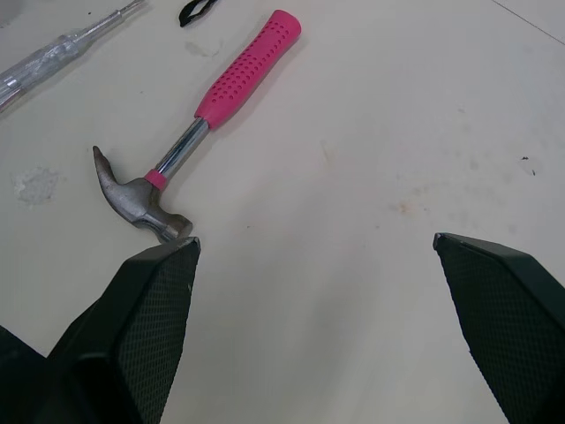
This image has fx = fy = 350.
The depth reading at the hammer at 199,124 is 21.8 centimetres.
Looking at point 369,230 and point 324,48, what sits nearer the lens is point 369,230.
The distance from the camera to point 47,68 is 22.3 centimetres.
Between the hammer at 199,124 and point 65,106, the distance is 8.6 centimetres.
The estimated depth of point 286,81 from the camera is 24.2 centimetres.
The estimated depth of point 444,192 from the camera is 23.4 centimetres.
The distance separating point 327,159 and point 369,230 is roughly 5.3 centimetres.
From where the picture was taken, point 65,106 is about 21.8 centimetres away.
